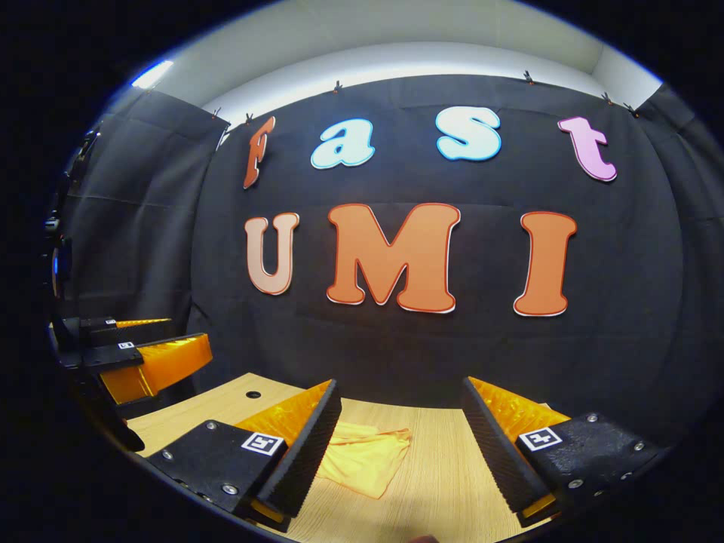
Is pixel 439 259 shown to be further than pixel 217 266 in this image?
No

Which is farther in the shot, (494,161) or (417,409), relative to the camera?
(417,409)

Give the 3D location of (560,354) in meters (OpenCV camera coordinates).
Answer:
(0.536, 0.261, 0.462)

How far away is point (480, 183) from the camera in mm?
520

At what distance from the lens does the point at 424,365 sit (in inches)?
23.47

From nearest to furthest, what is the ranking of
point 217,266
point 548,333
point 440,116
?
point 548,333
point 440,116
point 217,266

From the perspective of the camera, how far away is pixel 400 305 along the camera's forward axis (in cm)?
60.3

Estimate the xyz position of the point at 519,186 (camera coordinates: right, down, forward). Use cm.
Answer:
(38.6, -25.0, 48.2)

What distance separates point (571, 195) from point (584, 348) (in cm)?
49.1

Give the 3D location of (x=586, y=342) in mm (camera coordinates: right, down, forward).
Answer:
(616, 226, 429)

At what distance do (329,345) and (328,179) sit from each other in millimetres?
556

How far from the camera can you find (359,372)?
659mm

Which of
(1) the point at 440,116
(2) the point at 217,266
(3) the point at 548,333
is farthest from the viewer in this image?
(2) the point at 217,266

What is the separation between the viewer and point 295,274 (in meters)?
0.71

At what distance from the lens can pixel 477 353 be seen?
1.795 feet

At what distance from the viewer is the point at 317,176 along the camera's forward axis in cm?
68.6

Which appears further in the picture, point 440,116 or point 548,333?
point 440,116

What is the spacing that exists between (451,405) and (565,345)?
386 millimetres

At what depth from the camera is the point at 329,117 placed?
0.67 m

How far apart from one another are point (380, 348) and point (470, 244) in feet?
1.28

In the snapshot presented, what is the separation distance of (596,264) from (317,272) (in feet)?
2.57

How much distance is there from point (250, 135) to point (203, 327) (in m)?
0.92

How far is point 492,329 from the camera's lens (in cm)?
52.9
